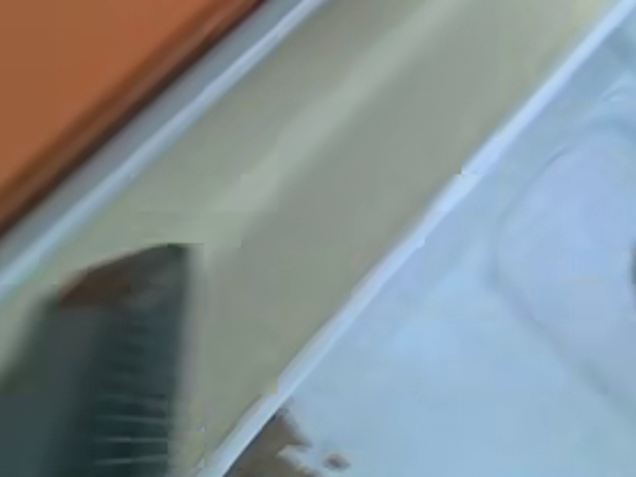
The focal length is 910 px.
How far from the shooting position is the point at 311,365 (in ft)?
0.528

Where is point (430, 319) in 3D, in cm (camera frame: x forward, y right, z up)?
(16.4, 2.0, -1.5)

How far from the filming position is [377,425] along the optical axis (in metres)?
0.161

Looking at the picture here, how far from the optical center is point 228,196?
0.523 feet

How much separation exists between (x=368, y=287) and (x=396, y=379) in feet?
0.056

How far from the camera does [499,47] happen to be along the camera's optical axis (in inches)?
6.76

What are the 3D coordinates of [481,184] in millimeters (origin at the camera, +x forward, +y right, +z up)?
(168, 30, 10)

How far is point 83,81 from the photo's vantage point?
140 millimetres

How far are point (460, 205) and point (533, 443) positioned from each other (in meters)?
0.046

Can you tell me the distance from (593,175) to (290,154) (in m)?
0.058

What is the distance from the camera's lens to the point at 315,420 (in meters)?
0.160

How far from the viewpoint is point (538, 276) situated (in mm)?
168

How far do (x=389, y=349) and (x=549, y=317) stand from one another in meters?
0.031

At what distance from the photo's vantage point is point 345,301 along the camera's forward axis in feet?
0.533

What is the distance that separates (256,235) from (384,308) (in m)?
0.027

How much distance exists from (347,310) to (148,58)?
56mm

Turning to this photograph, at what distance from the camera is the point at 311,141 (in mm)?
163

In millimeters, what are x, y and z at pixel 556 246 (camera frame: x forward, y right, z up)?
(169, 45, -1)
